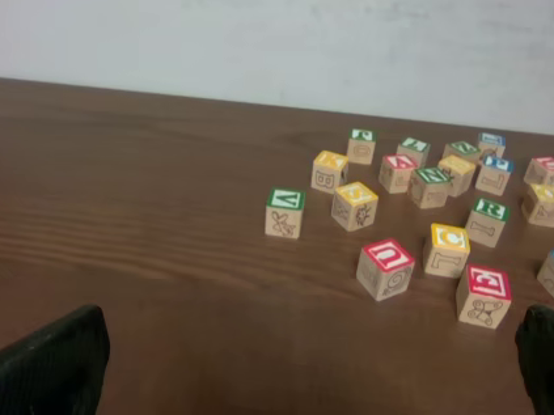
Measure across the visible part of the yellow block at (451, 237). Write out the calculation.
True span ≈ 3.0 cm
Endpoints: (432, 234), (470, 241)
Span in pixels = √((470 − 432)² + (241 − 234)²) = 39 px
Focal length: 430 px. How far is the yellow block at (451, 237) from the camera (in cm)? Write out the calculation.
Depth = focal length × true span / span in pixels = 430 × 3.0 / 39 = 33.1 cm
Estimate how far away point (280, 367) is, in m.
0.265
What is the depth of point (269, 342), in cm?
27.9
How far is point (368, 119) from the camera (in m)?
0.599
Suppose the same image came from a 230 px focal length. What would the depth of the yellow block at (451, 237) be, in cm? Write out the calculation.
Depth = focal length × true span / span in pixels = 230 × 3.0 / 39 = 17.7 cm
